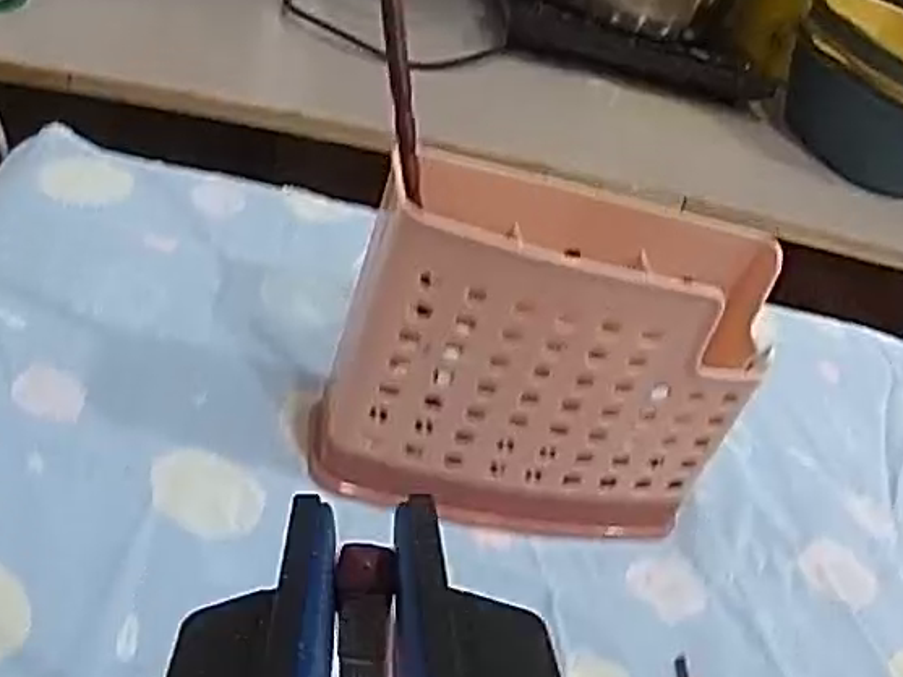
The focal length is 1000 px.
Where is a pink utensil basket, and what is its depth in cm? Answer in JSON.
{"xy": [543, 361], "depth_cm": 40.0}
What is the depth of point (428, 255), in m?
0.377
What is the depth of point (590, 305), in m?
0.384
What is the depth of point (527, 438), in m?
0.424
